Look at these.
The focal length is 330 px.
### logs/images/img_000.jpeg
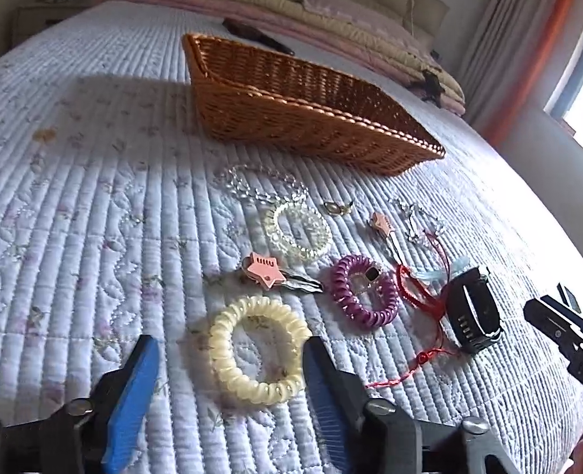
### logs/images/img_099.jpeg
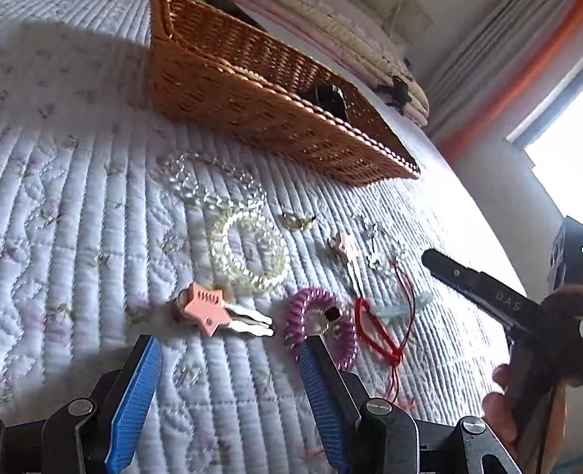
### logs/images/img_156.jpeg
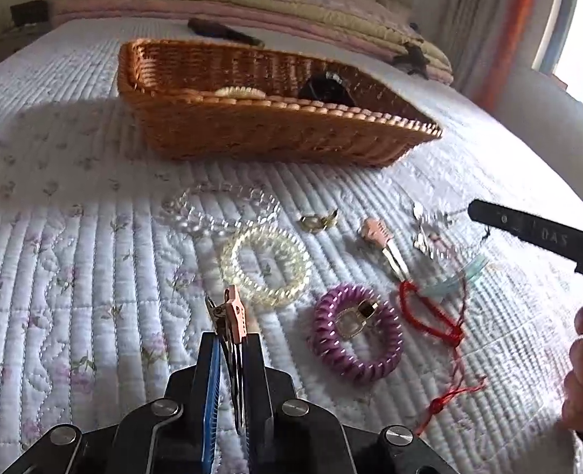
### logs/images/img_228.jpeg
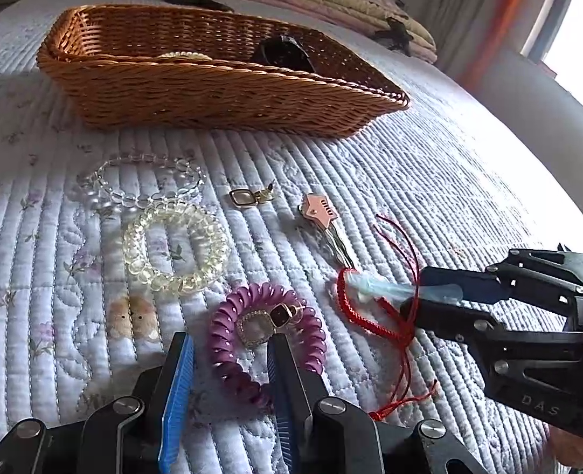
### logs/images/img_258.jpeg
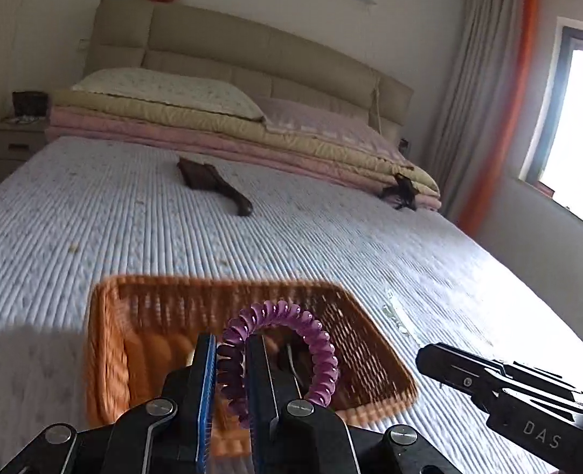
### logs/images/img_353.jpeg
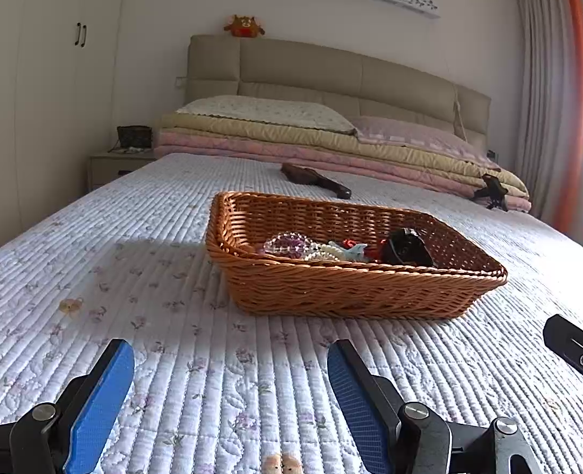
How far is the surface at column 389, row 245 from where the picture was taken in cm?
Approximately 33.6 cm
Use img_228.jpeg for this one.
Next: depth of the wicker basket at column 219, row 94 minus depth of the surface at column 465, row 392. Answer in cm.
Approximately 3.7 cm
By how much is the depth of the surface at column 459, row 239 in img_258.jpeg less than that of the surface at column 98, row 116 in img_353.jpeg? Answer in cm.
28.9 cm
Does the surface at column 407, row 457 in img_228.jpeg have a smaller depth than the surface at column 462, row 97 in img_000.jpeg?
Yes
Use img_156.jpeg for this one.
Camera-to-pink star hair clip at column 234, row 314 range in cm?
Approximately 13.1 cm
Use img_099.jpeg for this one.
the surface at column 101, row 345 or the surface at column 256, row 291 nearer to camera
The surface at column 101, row 345
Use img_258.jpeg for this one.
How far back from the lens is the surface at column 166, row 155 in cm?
Approximately 94.5 cm
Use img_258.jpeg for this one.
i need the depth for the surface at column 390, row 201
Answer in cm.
Approximately 141.8 cm
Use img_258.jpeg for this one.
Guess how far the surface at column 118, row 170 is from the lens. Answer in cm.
Approximately 71.9 cm
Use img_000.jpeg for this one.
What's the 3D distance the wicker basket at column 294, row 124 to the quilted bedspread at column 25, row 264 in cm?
Approximately 22.6 cm
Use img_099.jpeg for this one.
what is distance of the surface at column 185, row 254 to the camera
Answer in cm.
Approximately 15.7 cm
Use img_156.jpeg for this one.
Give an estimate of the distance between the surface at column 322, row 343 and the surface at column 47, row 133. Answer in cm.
Approximately 27.2 cm
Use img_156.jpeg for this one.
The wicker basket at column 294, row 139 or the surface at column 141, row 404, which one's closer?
The surface at column 141, row 404
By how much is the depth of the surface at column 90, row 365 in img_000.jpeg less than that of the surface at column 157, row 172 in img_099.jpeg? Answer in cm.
6.5 cm
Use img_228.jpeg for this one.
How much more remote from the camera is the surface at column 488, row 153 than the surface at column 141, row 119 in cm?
Approximately 35.6 cm
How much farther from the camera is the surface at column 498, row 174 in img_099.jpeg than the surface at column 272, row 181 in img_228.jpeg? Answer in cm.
158.7 cm
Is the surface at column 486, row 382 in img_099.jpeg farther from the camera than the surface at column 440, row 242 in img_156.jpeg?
Yes
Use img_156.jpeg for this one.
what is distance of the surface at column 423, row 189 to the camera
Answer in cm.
Approximately 33.0 cm
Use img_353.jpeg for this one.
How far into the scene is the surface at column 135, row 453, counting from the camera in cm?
Approximately 12.7 cm
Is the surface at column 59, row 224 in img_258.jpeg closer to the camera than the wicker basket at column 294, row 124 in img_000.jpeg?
No
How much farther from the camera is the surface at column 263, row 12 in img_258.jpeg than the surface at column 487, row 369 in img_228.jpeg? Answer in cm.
143.6 cm
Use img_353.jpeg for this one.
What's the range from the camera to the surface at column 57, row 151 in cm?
Approximately 125.5 cm
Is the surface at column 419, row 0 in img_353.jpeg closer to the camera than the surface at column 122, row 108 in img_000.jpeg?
No
